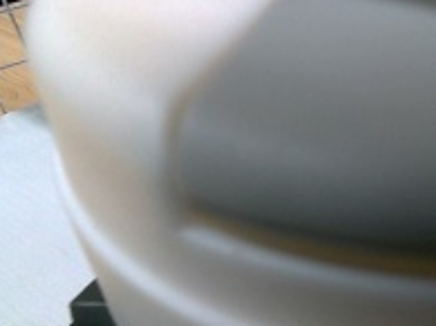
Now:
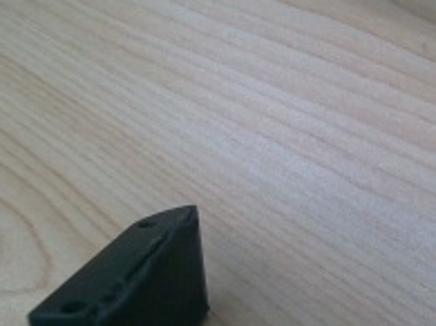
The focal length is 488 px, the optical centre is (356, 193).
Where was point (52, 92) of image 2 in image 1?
out of view
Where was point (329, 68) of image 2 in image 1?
out of view
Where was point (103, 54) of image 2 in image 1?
out of view
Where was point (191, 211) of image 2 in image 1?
on the gripper
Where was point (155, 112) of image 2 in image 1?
out of view
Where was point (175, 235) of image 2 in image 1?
on the gripper
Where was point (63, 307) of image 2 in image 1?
on the gripper
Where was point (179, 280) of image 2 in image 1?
on the gripper
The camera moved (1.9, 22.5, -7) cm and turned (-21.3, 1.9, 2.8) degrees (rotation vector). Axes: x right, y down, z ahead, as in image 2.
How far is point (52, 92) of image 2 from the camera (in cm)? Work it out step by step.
Same point in image 1: out of view, so can't triangulate
Estimated depth ≈ 13.1 cm
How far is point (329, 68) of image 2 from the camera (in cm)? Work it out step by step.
Same point in image 1: out of view, so can't triangulate
Estimated depth ≈ 13.5 cm
